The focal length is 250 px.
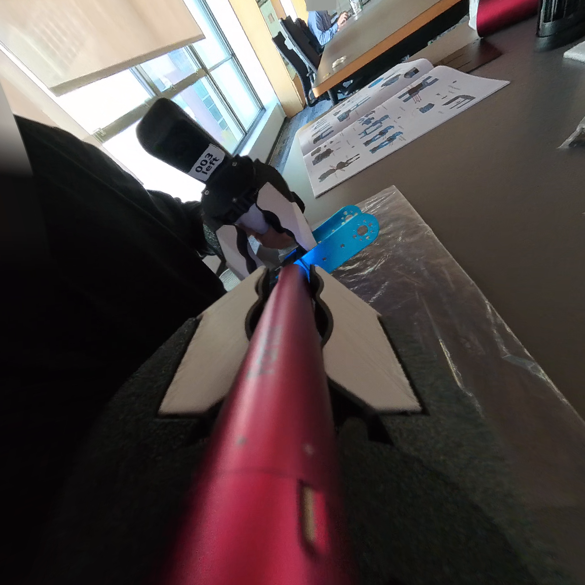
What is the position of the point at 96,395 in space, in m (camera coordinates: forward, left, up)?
(0.226, 0.180, -0.095)

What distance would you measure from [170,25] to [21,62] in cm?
172.3

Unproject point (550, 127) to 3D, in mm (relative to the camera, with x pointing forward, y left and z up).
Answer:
(240, -252, 161)

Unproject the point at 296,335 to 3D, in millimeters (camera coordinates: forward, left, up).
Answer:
(62, -1, -11)

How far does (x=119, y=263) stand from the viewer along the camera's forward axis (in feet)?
0.938

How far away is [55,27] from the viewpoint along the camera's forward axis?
1479 millimetres

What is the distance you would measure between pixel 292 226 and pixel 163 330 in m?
0.213

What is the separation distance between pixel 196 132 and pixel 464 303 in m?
0.260

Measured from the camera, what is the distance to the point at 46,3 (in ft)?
4.819

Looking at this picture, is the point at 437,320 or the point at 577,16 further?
the point at 577,16

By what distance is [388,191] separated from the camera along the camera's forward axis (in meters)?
0.318

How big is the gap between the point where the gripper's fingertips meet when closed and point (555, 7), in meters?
0.470

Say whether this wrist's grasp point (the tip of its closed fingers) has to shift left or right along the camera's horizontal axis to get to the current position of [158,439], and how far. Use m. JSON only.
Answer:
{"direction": "left", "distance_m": 0.030}

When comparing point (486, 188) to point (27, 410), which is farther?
point (486, 188)

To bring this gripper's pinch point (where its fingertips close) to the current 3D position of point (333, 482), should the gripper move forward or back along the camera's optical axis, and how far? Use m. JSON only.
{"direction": "back", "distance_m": 0.106}

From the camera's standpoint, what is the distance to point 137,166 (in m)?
2.009

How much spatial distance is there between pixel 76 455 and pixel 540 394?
32.5 cm

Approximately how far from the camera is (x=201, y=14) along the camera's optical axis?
3.402 m

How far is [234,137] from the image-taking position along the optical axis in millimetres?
3429

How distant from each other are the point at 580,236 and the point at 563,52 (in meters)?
0.313

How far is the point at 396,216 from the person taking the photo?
281 mm

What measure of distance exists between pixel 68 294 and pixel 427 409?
11.97 inches

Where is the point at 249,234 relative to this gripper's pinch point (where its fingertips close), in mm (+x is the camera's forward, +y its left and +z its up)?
(145, 51, 55)

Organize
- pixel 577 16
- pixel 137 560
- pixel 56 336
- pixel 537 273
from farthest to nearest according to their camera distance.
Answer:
pixel 577 16
pixel 56 336
pixel 537 273
pixel 137 560

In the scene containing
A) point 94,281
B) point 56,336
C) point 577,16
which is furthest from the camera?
point 577,16

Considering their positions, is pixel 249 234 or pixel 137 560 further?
pixel 249 234

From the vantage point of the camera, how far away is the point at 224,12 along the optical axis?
11.489 feet
